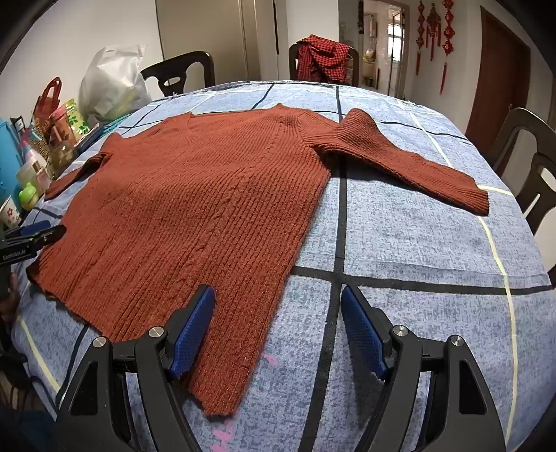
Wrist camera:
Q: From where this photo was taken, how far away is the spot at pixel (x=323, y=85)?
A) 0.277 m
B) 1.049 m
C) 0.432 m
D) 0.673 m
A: C
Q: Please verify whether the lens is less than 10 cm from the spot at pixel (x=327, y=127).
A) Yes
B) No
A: B
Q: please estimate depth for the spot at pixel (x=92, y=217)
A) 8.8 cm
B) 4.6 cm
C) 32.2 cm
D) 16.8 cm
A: D
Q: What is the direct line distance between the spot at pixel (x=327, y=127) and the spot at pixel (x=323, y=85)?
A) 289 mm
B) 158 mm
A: A
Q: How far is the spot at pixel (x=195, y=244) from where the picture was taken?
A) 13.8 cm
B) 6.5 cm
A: A
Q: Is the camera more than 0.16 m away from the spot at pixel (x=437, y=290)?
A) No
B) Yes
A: A
